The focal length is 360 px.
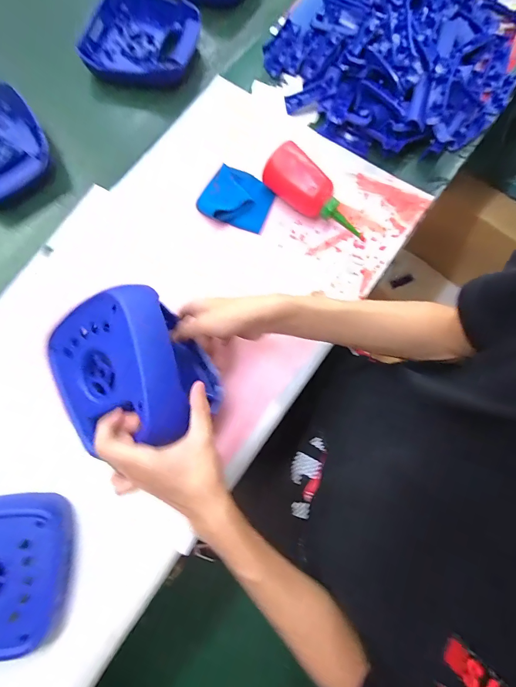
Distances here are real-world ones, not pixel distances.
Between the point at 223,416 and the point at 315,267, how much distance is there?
0.25 metres

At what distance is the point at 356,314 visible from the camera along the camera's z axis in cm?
40.8

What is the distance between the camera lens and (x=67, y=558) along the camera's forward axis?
15.76 inches

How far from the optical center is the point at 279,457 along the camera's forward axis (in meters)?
0.57

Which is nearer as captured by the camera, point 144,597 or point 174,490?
point 174,490

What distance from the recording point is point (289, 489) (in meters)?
0.56

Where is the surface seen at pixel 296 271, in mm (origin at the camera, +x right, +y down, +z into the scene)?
(57, -106, 538)

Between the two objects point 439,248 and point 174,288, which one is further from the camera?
point 439,248

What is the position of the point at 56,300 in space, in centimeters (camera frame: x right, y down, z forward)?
(-30.2, -6.4, 53.2)

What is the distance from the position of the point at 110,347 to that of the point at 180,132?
0.41 m

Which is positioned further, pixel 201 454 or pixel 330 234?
pixel 330 234

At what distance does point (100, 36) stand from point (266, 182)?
40.8 centimetres

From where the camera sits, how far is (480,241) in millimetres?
1142

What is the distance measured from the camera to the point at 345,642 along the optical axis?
12.42 inches

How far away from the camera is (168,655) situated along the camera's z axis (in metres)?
1.17

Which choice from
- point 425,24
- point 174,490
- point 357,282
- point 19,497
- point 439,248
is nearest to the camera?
point 174,490

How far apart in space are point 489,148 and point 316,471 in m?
1.66

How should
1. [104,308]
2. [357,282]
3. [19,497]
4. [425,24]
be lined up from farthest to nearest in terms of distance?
[425,24]
[357,282]
[19,497]
[104,308]

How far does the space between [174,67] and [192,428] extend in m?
0.57

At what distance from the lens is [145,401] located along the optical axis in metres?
0.33

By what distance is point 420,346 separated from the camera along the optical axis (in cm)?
41.9

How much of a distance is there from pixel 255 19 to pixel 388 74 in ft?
0.89

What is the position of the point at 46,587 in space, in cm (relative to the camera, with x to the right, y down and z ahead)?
(-23.4, 27.1, 37.8)
